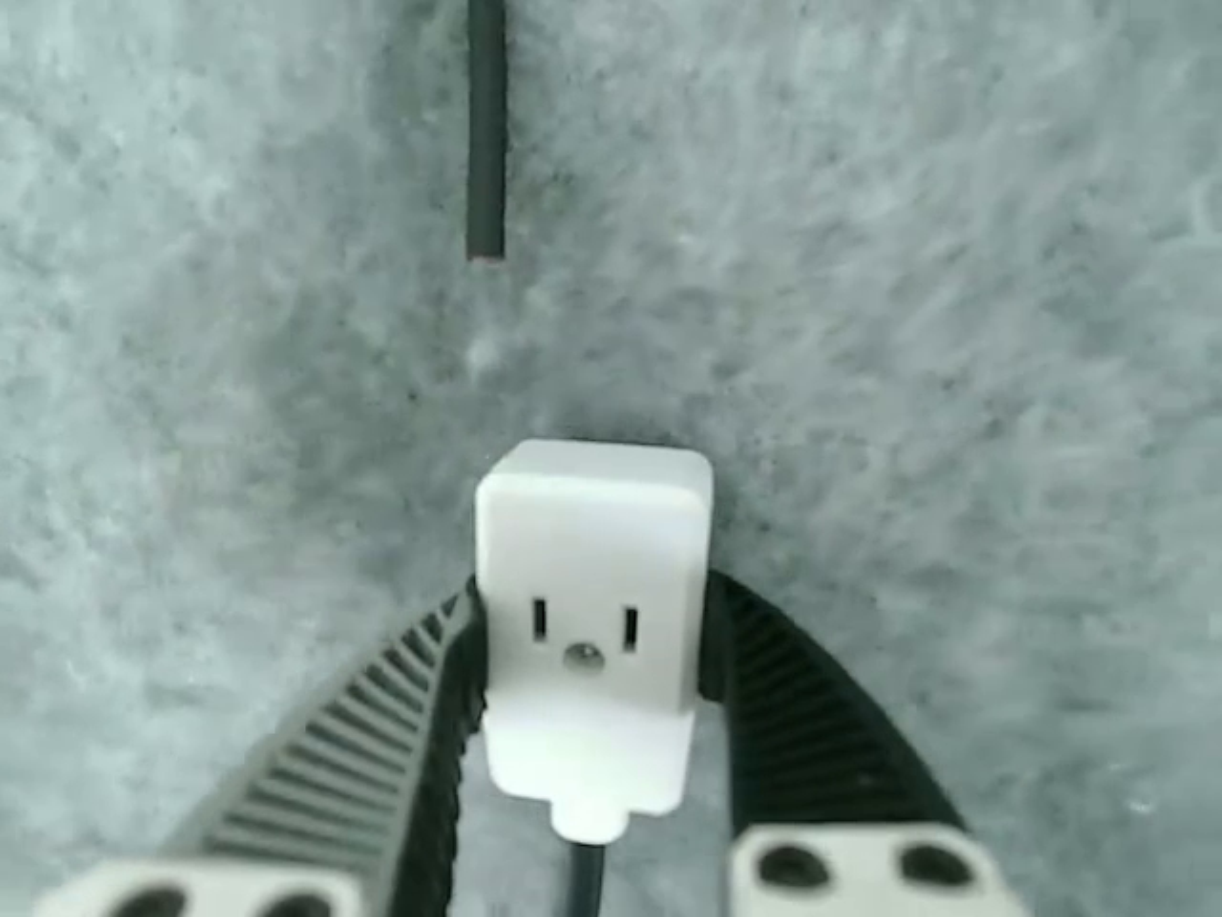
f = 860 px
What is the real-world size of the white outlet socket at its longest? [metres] about 0.06 m
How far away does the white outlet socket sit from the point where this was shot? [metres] about 0.11 m
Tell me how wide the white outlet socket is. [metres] about 0.03 m
